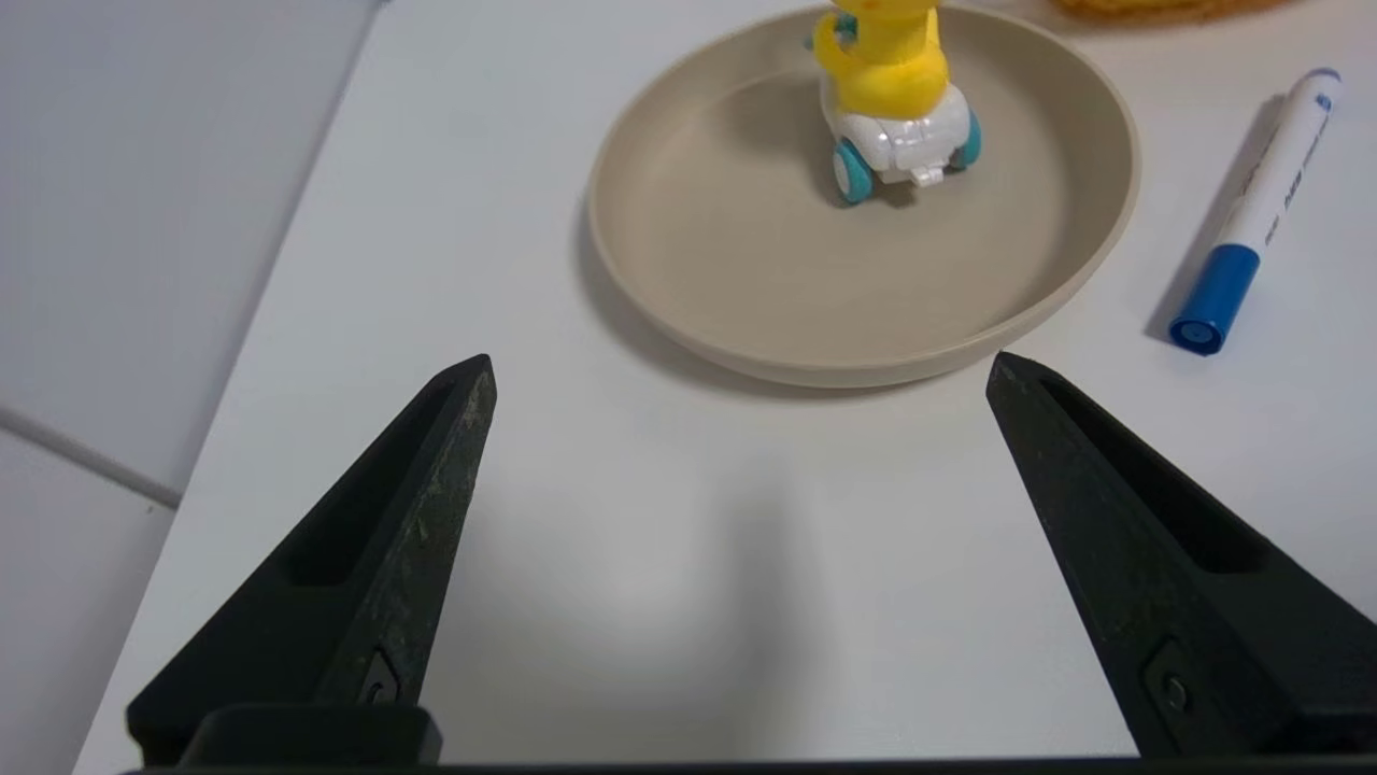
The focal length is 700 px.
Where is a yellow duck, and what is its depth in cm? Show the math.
Position in the image: (886, 71)
Opposite edges: (817, 59), (945, 59)
Size in pixels = 945 - 817 = 128 px
Physical size: about 5.0 cm
Depth = focal length * physical size / size in pixels = 700 * 5.0 / 128 = 27.3 cm
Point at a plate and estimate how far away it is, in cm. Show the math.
Position in the image: (824, 294)
Opposite edges: (588, 197), (1135, 197)
Size in pixels = 1135 - 588 = 547 px
Physical size: about 20.1 cm
Depth = focal length * physical size / size in pixels = 700 * 20.1 / 547 = 25.7 cm
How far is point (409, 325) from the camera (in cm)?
31.8
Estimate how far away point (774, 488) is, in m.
0.238
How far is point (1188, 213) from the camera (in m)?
0.265
